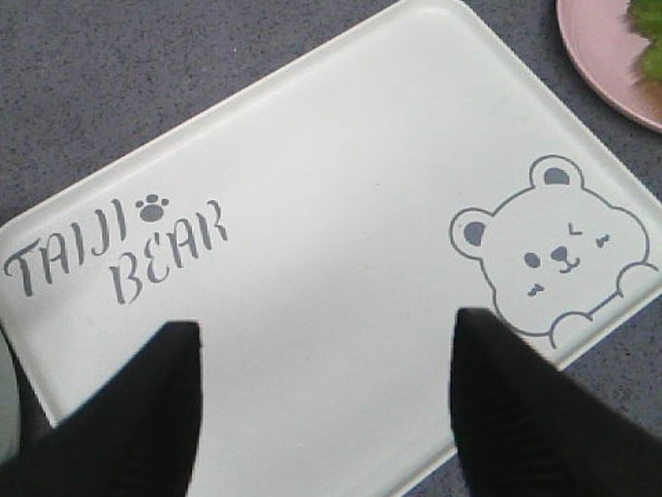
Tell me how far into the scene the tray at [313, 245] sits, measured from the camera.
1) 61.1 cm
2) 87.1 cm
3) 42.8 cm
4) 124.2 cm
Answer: 3
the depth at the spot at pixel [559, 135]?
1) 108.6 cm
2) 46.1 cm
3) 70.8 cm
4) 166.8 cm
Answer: 2
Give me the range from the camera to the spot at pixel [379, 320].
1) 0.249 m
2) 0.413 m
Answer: 2
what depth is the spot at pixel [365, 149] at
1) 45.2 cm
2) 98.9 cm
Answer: 1
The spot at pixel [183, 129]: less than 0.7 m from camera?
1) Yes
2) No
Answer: 1
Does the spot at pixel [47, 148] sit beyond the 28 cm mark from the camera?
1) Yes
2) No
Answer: 1
